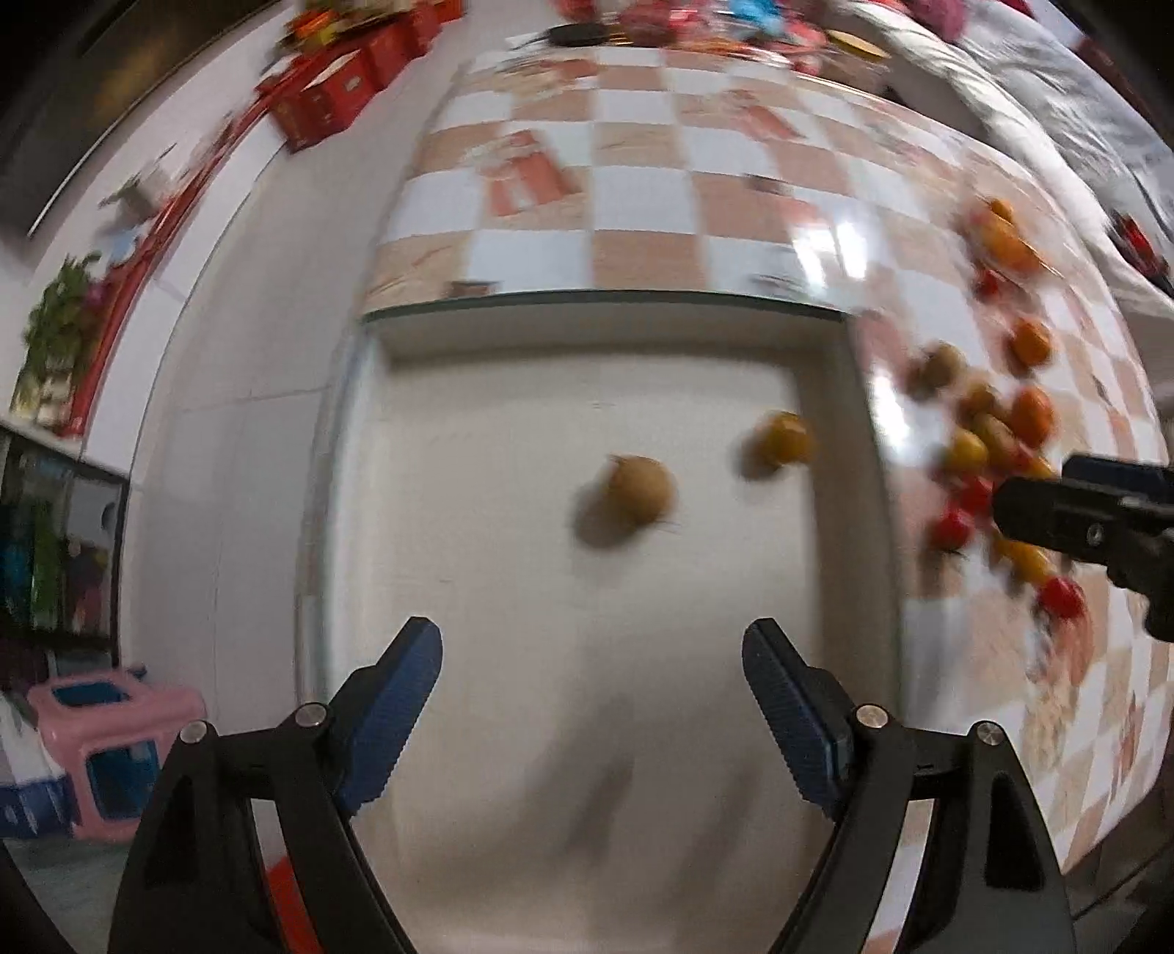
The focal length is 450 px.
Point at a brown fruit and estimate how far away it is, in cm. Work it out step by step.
Location: (642, 488)
Edges: (607, 490), (674, 490)
Apparent size = 674 - 607 = 67 px
True size ≈ 2.4 cm
Depth = focal length * true size / apparent size = 450 * 2.4 / 67 = 16.1 cm
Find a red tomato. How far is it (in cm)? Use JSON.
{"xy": [952, 531], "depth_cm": 15.8}
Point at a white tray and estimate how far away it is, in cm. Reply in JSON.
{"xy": [593, 787], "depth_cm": 14.9}
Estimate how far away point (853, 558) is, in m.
0.16
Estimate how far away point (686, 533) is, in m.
0.17
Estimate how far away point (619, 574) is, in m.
0.17
